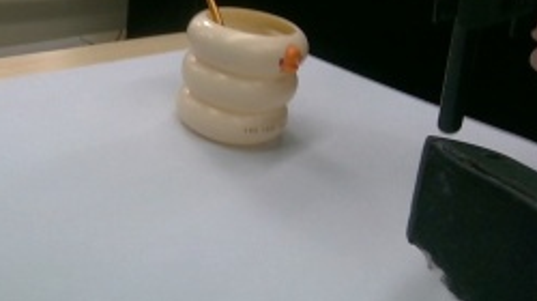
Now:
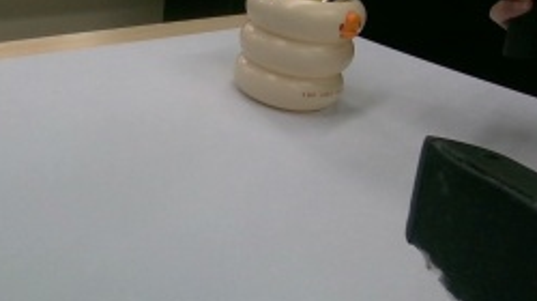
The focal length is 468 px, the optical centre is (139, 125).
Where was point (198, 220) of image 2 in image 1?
[121, 282]
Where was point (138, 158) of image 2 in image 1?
[65, 207]
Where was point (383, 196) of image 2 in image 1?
[321, 244]
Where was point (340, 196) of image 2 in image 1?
[276, 246]
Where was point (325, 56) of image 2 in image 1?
[266, 91]
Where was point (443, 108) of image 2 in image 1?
[389, 138]
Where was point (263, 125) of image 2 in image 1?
[203, 163]
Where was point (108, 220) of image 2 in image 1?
[21, 287]
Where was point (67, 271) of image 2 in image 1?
out of view
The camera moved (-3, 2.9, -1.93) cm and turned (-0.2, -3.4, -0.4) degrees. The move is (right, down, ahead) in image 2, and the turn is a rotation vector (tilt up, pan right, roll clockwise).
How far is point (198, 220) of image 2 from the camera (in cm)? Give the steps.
In image 1: (121, 282)
Lens distortion: small
Without the rotation = (121, 282) rotated by (0.2, 3.4, 0.4) degrees = (148, 280)
Shift in y = 280 - 220 = 60 px
Pixels from centre = 280 - 125 = 155 px
Depth = (focal length × move down - pixels from centre × move ahead) / shift = (468 × 2.9 - 155 × (-1.93)) / 60 = (1357.2 - (-299.15)) / 60 = 1656.35 / 60 = 27.6 cm
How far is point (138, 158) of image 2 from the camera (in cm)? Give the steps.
In image 1: (65, 207)
Lens distortion: small
Without the rotation = (65, 207) rotated by (0.2, 3.4, 0.4) degrees = (93, 204)
Shift in y = 204 - 158 = 46 px
Pixels from centre = 204 - 125 = 79 px
Depth = (focal length × move down - pixels from centre × move ahead) / shift = (468 × 2.9 - 79 × (-1.93)) / 46 = (1357.2 - (-152.47)) / 46 = 1509.67 / 46 = 32.8 cm
